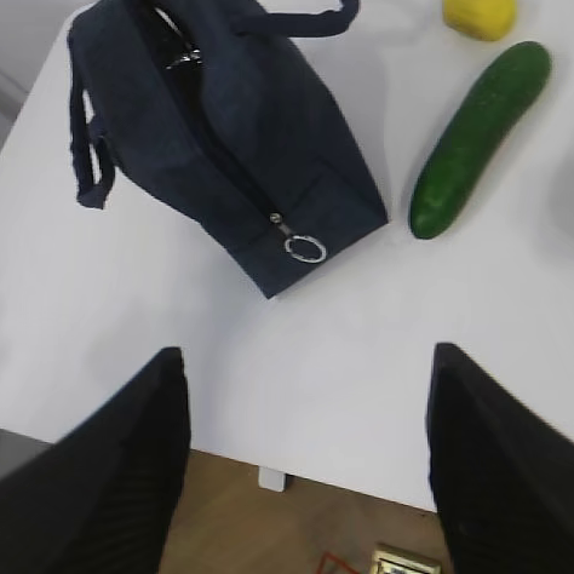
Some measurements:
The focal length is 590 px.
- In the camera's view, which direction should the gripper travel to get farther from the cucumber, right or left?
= left
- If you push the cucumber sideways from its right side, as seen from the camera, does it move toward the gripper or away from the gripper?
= toward the gripper
